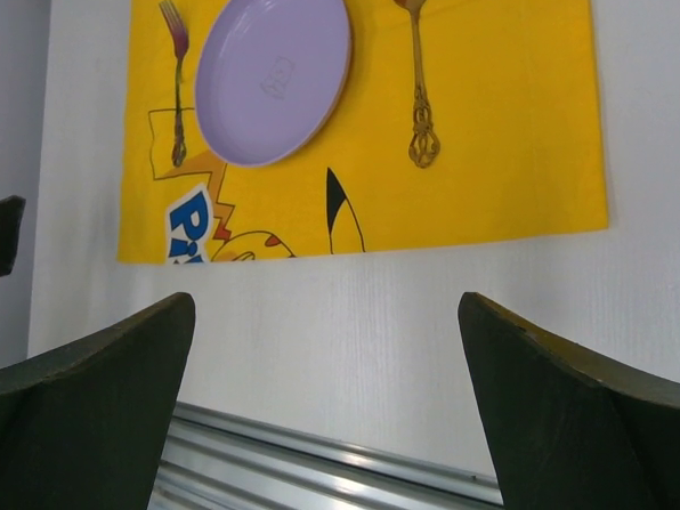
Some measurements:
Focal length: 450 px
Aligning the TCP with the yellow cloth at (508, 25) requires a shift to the right.
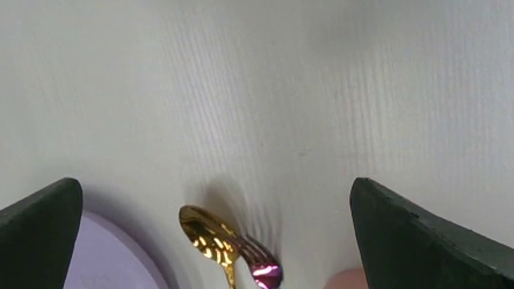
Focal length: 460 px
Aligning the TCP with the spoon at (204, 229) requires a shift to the left.
